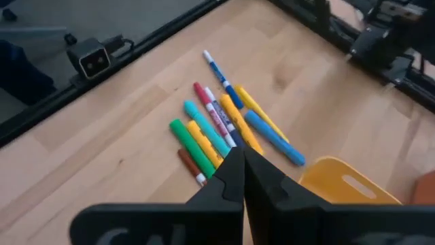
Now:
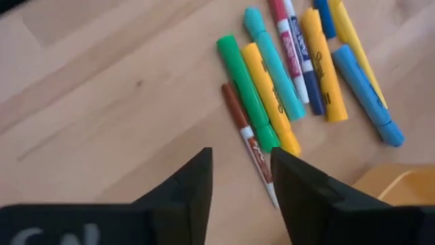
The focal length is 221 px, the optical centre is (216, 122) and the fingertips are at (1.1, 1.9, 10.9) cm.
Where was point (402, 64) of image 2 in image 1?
[290, 114]
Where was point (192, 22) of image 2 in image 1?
[150, 116]
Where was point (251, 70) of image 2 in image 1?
[195, 137]
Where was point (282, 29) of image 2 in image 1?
[209, 109]
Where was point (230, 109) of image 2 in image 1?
[185, 164]
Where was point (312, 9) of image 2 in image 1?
[225, 94]
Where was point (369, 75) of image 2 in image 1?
[270, 124]
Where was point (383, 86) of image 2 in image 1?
[281, 128]
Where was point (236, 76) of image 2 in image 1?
[186, 143]
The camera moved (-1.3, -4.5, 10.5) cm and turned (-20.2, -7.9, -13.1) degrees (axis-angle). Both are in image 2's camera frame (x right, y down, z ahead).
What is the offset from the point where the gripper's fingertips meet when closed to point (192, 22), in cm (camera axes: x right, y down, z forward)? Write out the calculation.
In image 1: (150, 116)
Lens distortion: small
Corrected for the turn = (150, 116) rotated by (20.2, 7.9, 13.1) degrees = (190, 23)
Parallax in x = 190 − 192 = -2 px, too small to triangulate
Depth by eye ≈ 23.1 cm
Right of the camera = (x − centre x) × depth ÷ focal length = (192 − 216) × 23.1 ÷ 221 = -2.5 cm
Down from the camera = (y − centre y) × depth ÷ focal length = (22 − 122) × 23.1 ÷ 221 = -10.5 cm
From the fingertips = (right, down, depth) − fingertips = (-2.5, -10.5, 23.1) − (1.1, 1.9, 10.9) = (-3.6, -12.4, 12.2) cm
Would closing now pinch that exact spot? no
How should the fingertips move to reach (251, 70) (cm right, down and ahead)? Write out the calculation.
In image 1: (195, 137)
Lens distortion: small, but there's too little parallax to triangulate reliably
Depth by eye ≈ 21.5 cm
Right of the camera = (x − centre x) × depth ÷ focal length = (251 − 216) × 21.5 ÷ 221 = 3.4 cm
Down from the camera = (y − centre y) × depth ÷ focal length = (70 − 122) × 21.5 ÷ 221 = -5.1 cm
From the fingertips = (right, down, depth) − fingertips = (3.4, -5.1, 21.5) − (1.1, 1.9, 10.9) = (2.3, -7.0, 10.6) cm
Would closing now pinch that exact spot? no
